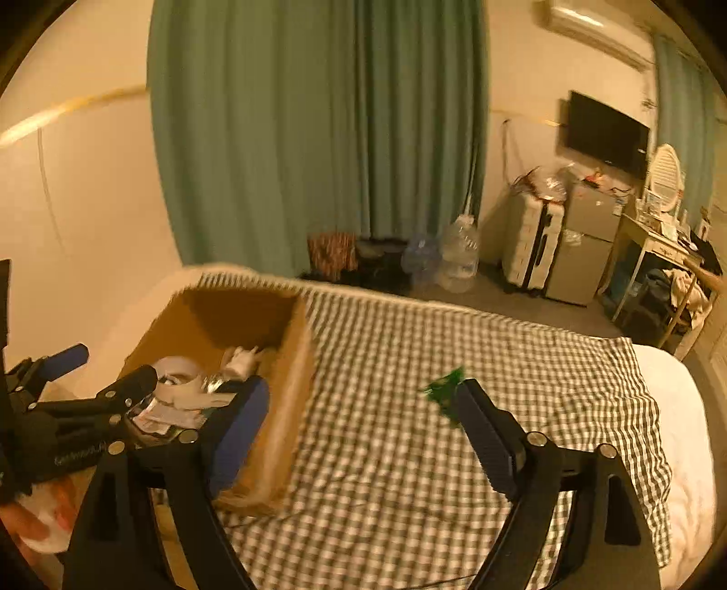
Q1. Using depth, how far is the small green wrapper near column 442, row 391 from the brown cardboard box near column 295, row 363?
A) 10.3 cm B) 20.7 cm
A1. B)

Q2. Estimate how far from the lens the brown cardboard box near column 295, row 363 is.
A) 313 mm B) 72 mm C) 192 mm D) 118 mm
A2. A)

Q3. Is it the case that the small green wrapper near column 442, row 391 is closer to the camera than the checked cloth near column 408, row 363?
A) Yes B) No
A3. A)

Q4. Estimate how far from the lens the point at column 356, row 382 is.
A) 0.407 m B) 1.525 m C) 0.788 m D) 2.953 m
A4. A)

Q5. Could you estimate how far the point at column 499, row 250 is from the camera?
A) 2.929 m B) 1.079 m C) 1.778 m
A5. C)

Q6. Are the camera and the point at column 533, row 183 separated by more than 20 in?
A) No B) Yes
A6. B)

